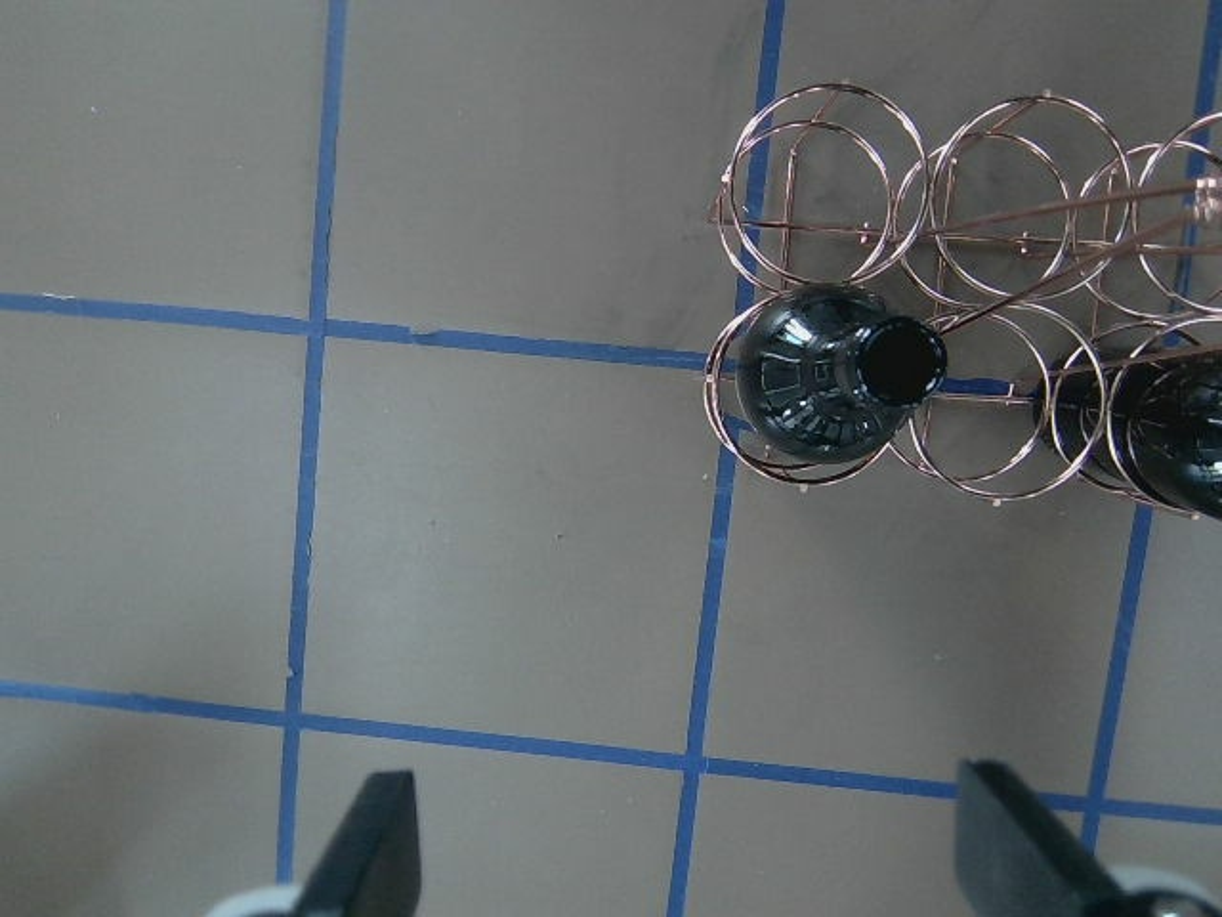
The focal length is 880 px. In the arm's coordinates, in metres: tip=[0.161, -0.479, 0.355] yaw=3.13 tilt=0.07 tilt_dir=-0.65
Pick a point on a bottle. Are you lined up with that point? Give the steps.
Bottle: at (881, 371)
Where the gripper would land: (671, 526)
Error right in the image ≈ 0.059 m
Error up in the image ≈ 0.078 m
Image right, in the arm's axes = (cos(yaw), sin(yaw)) = (cos(3.13), sin(3.13)) = (-1.000, 0.012)
Image up, in the arm's axes = (-sin(yaw), cos(yaw)) = (-0.012, -1.000)
Move = error right * image right + error up * image up = 0.059 * (-1.000, 0.012) + 0.078 * (-0.012, -1.000) = (-0.060, -0.077) m
New position = tip + move = (0.161, -0.479) + (-0.060, -0.077) = (0.101, -0.556) m
Length of the move = sqrt((-0.060)^2 + (-0.077)^2) = 0.098 m
Lined up (within 0.02 m)? 0.098 >= 0.02, so no
